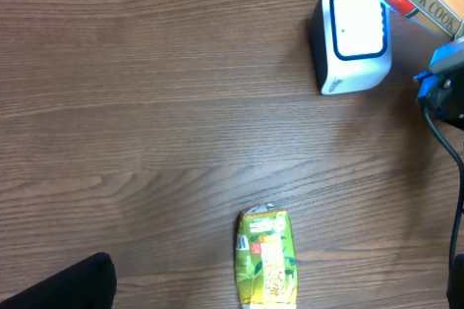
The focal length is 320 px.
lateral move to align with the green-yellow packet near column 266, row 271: Left: 1.3 centimeters
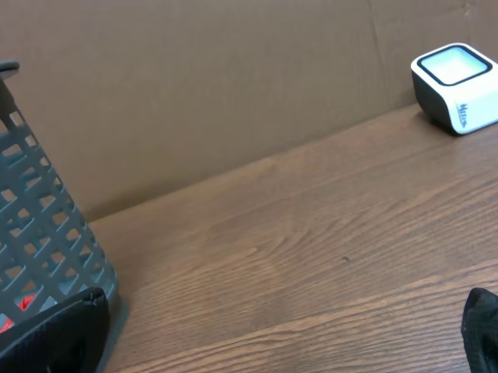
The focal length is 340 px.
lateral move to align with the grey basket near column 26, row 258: Left: 20.4 centimeters
